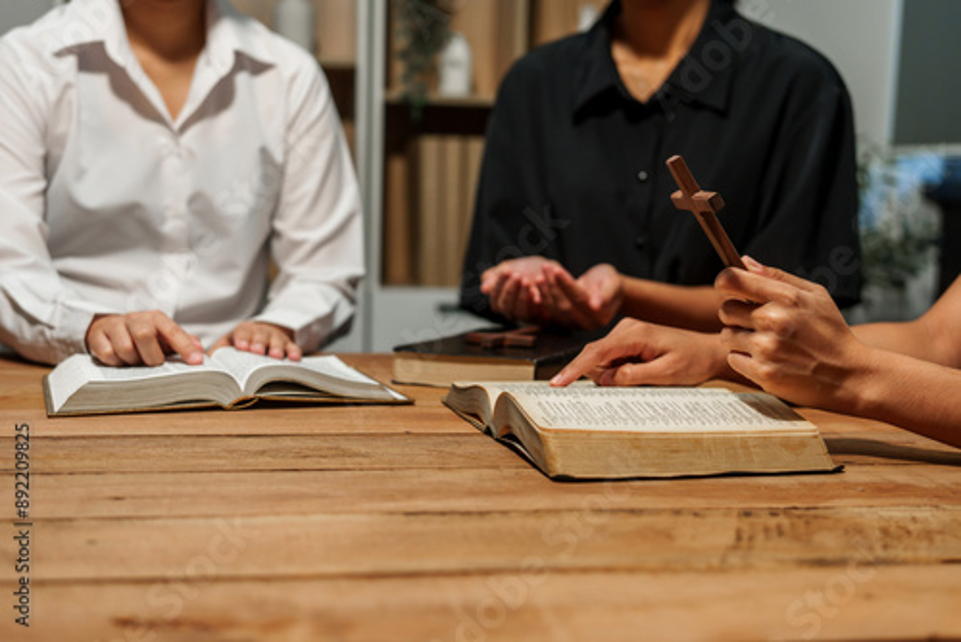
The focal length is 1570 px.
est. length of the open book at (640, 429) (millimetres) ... 261
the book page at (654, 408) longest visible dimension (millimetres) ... 218
